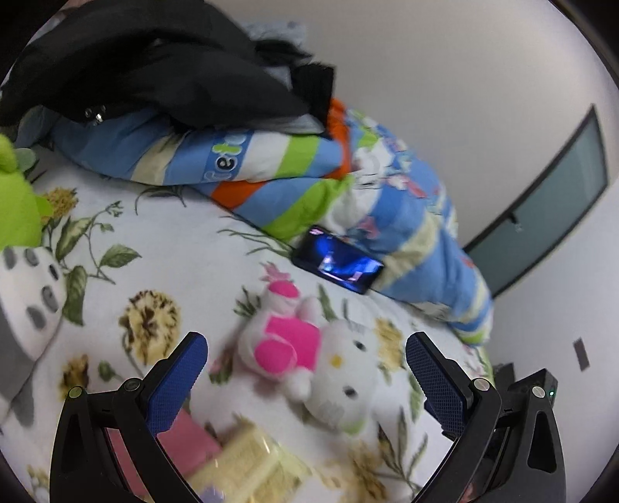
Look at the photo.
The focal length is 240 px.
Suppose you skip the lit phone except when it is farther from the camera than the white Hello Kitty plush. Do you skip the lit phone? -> No
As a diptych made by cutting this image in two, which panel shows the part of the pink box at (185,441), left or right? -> Left
